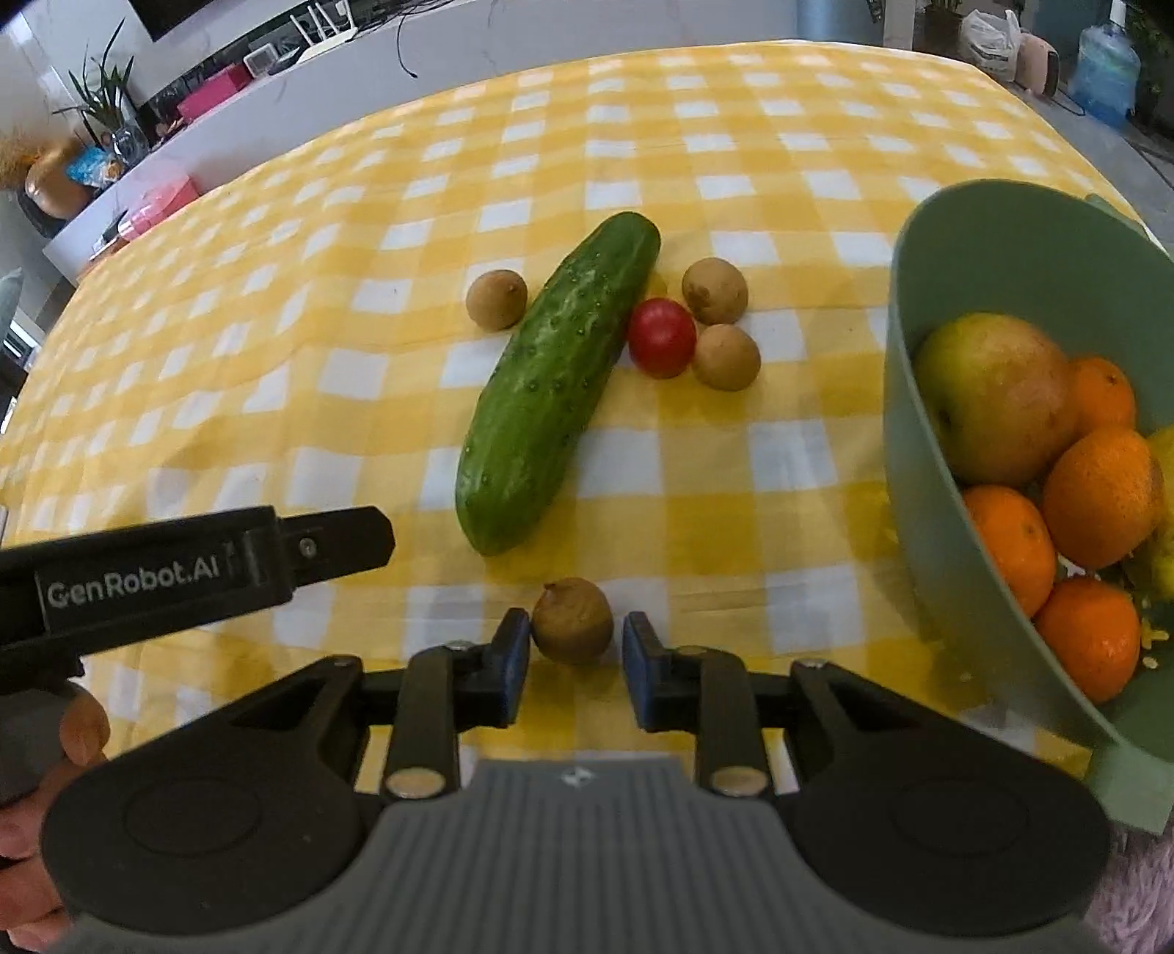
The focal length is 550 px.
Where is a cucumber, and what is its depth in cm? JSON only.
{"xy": [558, 382], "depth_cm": 17.9}
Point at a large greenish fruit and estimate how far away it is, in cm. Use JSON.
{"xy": [991, 397], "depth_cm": 12.5}
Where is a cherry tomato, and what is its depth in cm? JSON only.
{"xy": [662, 338], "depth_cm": 19.2}
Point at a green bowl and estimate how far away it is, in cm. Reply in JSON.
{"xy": [925, 441], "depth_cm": 9.5}
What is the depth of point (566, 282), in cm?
19.3
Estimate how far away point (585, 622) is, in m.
0.134
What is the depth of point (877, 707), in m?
0.072
